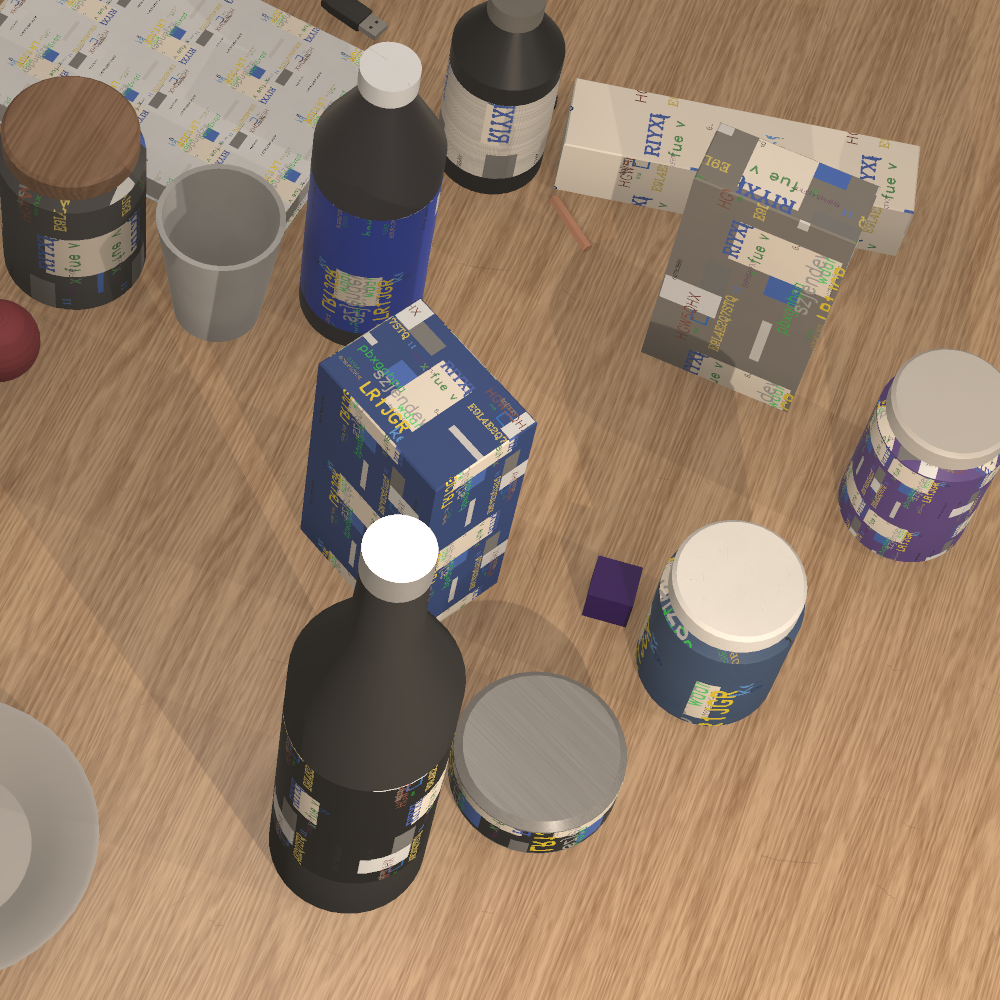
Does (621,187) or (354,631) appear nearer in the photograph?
(354,631)

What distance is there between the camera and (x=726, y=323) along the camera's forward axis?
140.7cm

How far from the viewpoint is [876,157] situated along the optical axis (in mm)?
1490

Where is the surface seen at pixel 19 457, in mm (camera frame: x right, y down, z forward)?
(-247, -22, 1384)

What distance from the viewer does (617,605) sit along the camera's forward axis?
1.359 meters

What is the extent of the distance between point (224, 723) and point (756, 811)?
0.876 feet

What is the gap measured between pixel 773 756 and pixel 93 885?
1.125 ft

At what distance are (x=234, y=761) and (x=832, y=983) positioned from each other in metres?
0.309

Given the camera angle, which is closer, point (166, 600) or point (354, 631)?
point (354, 631)

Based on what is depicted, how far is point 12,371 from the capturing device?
1.381 m

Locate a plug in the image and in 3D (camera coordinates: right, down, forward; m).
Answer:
(356, 16), at (-0.082, -0.276, 1.538)

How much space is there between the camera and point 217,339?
56.24 inches

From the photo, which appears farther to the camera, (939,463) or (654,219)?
(654,219)

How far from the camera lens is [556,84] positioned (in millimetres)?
1440

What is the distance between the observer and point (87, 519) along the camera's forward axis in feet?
4.498

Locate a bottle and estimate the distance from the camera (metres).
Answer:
(371, 198), 1.320 metres

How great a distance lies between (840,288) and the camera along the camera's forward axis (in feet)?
4.908

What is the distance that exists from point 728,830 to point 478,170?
397 mm

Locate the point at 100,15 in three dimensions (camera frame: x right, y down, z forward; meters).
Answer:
(-0.223, -0.271, 1.503)
